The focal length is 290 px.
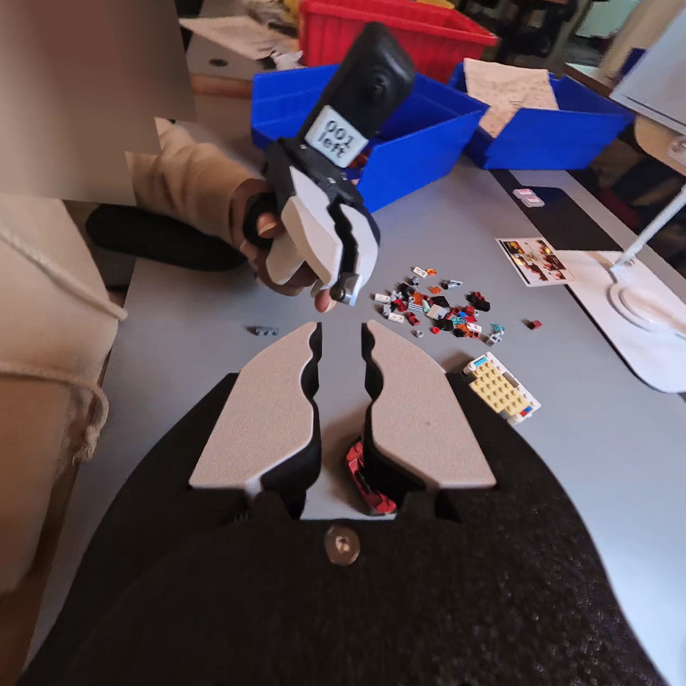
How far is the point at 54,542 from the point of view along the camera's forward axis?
183mm

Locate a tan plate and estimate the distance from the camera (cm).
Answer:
[501, 389], 25.9 cm

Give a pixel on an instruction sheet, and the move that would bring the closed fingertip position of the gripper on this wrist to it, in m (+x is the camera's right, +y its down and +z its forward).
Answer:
(534,261), offset (0.272, -0.107, 0.264)

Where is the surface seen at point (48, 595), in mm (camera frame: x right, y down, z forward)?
(-168, 143, 164)

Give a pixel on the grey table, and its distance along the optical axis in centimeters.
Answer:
[185, 334], 26.9 centimeters

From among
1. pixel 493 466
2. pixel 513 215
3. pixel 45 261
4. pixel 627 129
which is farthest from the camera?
pixel 627 129

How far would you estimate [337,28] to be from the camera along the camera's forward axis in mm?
572

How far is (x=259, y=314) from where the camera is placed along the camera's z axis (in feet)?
0.958

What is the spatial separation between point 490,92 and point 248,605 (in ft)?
2.672

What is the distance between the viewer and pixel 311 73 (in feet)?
1.376

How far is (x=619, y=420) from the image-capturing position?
283 millimetres

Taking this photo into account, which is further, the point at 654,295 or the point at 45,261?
the point at 654,295

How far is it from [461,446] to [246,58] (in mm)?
882

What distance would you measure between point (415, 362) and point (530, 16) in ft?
13.184

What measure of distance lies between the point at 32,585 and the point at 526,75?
0.994 m

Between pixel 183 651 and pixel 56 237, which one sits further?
pixel 56 237

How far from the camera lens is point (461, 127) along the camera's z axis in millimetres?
415

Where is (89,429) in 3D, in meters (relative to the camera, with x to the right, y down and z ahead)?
(-0.183, 0.062, 0.207)

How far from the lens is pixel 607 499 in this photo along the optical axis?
0.782ft

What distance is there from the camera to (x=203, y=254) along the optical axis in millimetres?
309
